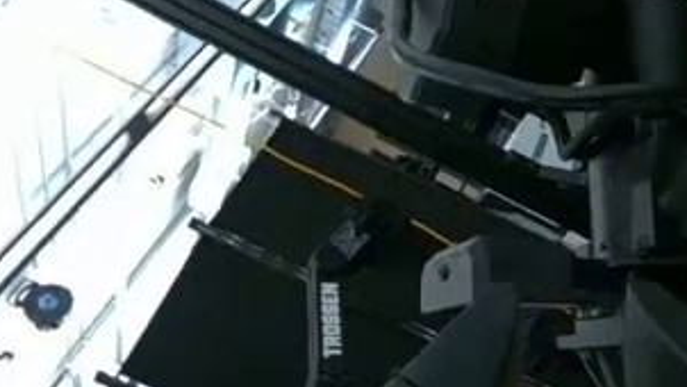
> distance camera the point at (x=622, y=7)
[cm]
26.8 centimeters.
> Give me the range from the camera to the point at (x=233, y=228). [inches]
98.8 inches.
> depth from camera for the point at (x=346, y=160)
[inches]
103.6 inches.
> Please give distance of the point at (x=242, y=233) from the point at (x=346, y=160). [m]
0.433 meters.
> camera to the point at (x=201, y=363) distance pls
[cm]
233.7 centimeters.
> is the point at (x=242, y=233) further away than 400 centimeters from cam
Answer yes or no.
No.
